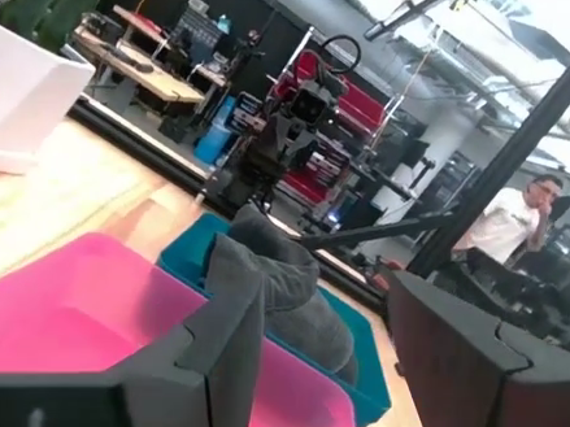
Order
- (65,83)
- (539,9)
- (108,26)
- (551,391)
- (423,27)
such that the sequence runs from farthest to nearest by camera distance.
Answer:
(423,27) > (539,9) > (108,26) > (65,83) > (551,391)

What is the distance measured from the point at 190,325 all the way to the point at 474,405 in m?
0.050

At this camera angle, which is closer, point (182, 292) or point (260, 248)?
point (182, 292)

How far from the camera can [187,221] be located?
639 mm

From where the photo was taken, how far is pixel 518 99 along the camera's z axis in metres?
4.122

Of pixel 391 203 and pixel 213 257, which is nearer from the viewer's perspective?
pixel 213 257

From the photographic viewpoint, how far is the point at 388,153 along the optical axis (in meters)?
3.813

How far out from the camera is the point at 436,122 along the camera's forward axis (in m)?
4.301

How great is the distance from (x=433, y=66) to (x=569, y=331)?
4.139 meters

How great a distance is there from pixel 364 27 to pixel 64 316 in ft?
15.456

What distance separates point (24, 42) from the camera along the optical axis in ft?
1.278

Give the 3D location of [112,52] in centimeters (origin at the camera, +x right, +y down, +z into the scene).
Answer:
(-77.7, -72.4, 190.3)

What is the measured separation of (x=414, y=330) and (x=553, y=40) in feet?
14.842

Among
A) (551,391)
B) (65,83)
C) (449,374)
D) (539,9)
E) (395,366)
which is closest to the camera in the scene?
(551,391)

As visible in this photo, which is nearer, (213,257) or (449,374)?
(449,374)

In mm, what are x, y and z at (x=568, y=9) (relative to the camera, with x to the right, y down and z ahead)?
(2262, -1629, 3319)

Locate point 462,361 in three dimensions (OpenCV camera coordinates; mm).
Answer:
(30, 25, 70)

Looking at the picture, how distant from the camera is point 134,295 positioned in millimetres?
338

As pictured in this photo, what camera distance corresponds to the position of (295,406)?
1.139 feet

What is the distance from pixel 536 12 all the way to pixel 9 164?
13.779 feet

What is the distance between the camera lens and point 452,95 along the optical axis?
434.0 cm

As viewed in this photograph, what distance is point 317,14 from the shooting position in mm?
4402

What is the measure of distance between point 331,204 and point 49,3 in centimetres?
342.1
